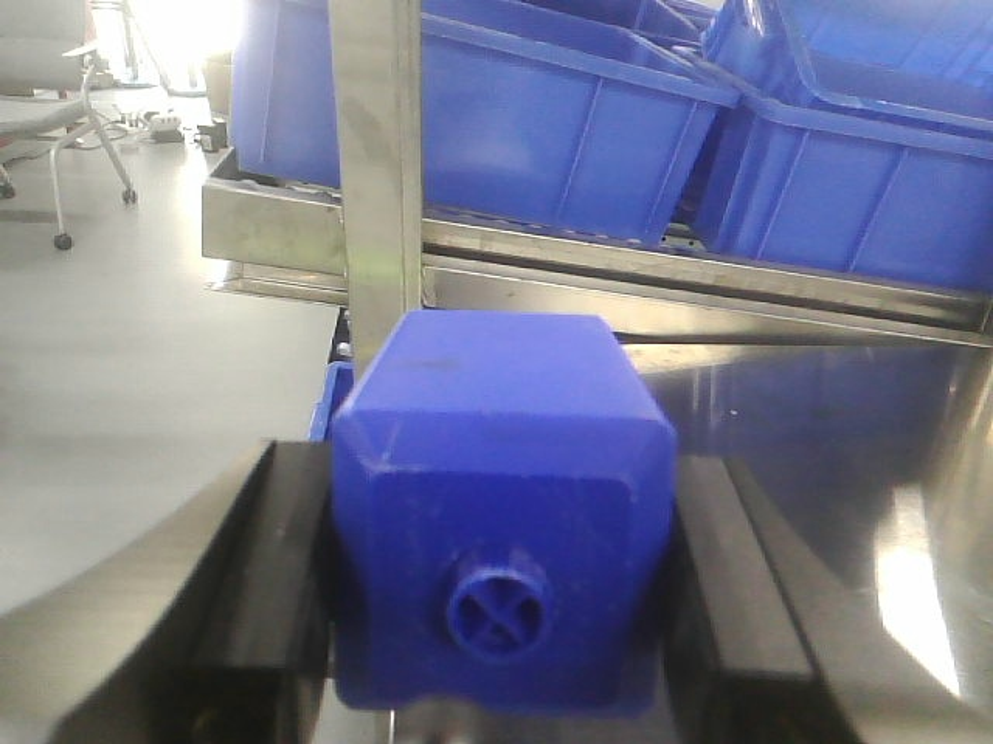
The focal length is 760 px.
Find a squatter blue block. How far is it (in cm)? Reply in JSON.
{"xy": [505, 445], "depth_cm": 8.8}
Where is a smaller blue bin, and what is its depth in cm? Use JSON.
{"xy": [818, 189], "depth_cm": 72.9}
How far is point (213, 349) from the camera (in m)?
1.981
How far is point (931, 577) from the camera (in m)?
0.466
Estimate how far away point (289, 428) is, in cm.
172.2
